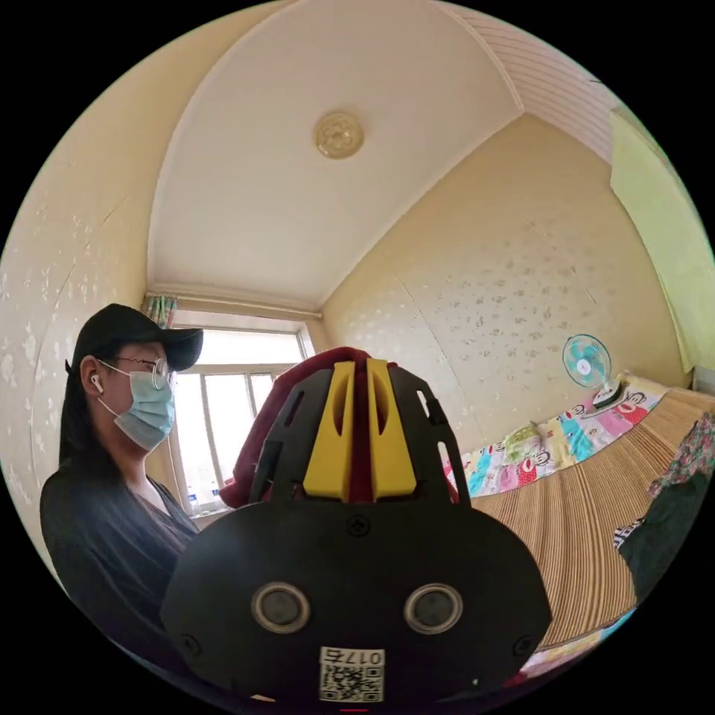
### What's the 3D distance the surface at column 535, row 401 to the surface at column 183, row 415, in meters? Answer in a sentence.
Between the surface at column 535, row 401 and the surface at column 183, row 415, the distance is 3.386m.

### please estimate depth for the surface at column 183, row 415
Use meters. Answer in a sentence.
The z-distance from the camera to the surface at column 183, row 415 is 1.748m.

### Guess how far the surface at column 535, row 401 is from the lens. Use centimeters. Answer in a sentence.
The surface at column 535, row 401 sits 141.3cm from the camera.

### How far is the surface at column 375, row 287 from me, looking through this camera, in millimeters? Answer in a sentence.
The depth of the surface at column 375, row 287 is 2480mm.

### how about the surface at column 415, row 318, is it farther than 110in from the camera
No

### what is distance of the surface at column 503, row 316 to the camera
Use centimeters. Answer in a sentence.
The distance between the lens and the surface at column 503, row 316 is 157.8cm.

